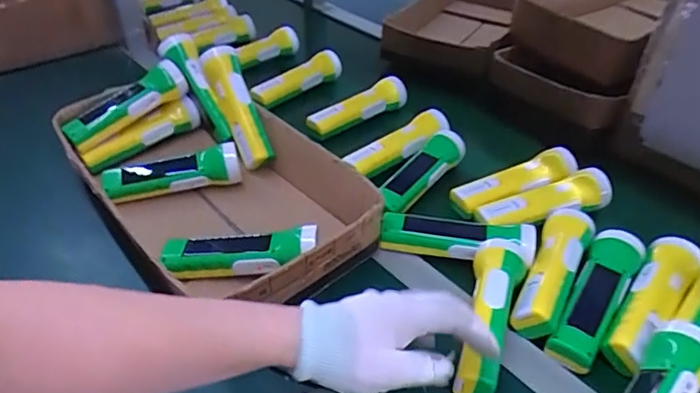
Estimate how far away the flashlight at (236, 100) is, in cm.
71.5
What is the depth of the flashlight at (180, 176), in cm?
67.3
